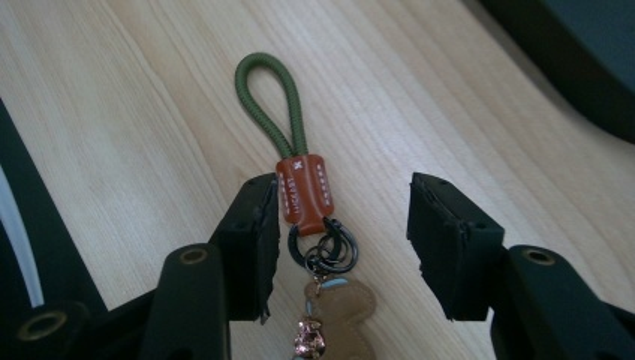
(1) Find the distance between the point at column 421, row 119 and the point at column 481, row 341.
[1] 11.6 cm
[2] 7.6 cm
[3] 17.6 cm
Solution: 1
(2) The point at column 87, row 131 — depth?
[1] 9.4 cm
[2] 19.1 cm
[3] 4.6 cm
Solution: 2
(3) Depth-wise, which is further back, the point at column 174, row 162 or the point at column 481, row 341?
[1] the point at column 174, row 162
[2] the point at column 481, row 341
Solution: 1
(4) Find the distance between the point at column 421, row 119 and the camera.
[1] 28.8 cm
[2] 17.6 cm
Solution: 2
